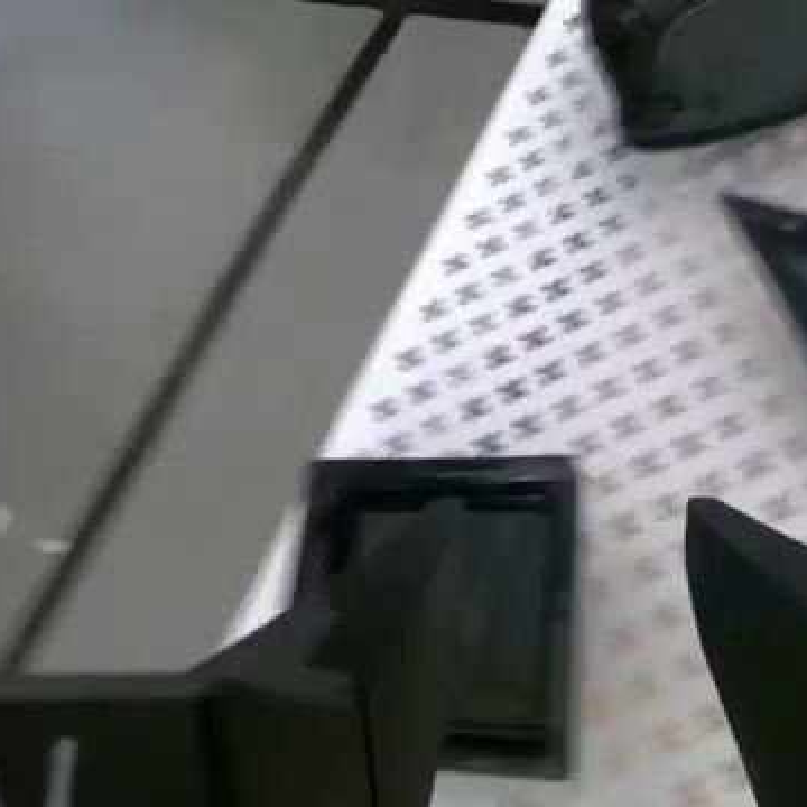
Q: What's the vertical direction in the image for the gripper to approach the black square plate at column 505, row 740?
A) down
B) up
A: A) down
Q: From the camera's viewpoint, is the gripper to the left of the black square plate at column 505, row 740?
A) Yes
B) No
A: B) No
